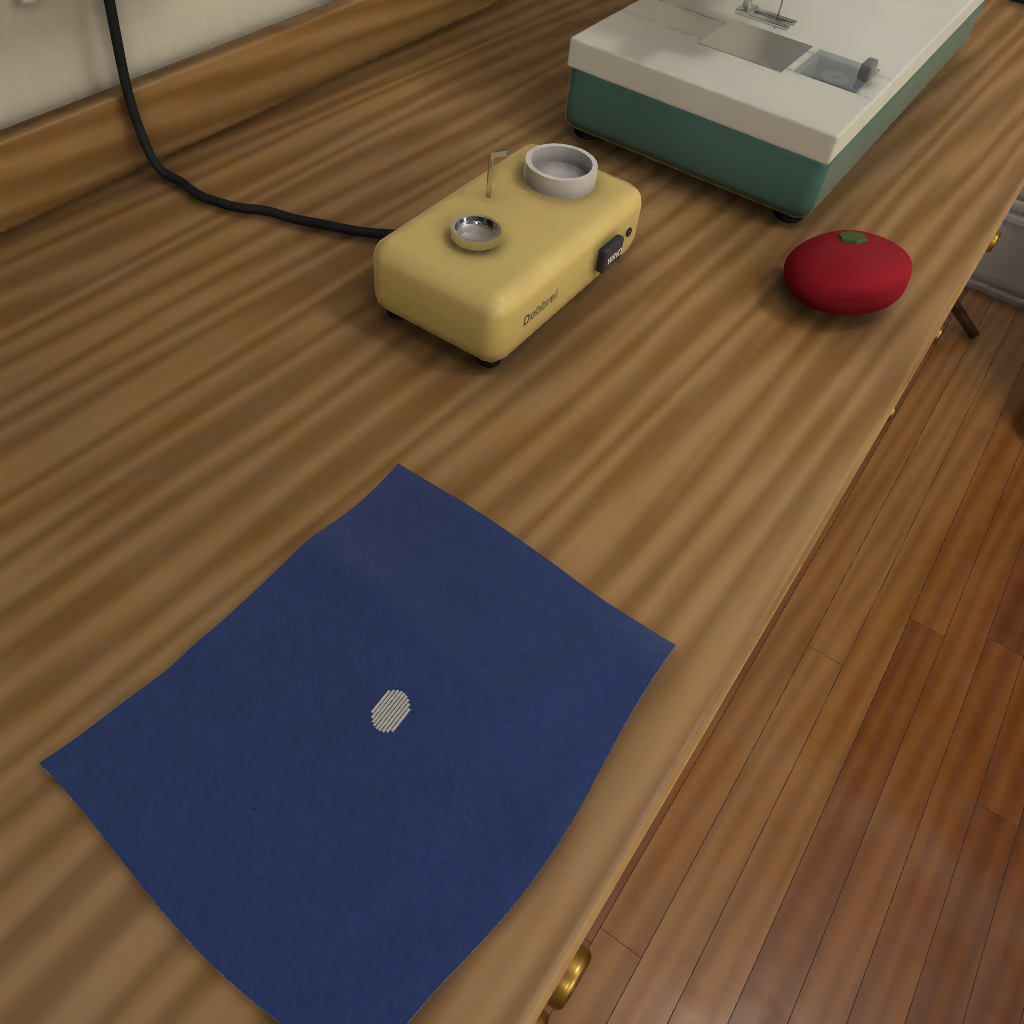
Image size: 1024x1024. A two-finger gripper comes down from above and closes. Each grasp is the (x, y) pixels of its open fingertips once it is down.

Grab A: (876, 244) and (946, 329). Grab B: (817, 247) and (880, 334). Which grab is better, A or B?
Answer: B

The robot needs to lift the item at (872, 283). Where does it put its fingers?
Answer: [[767, 263], [910, 313]]

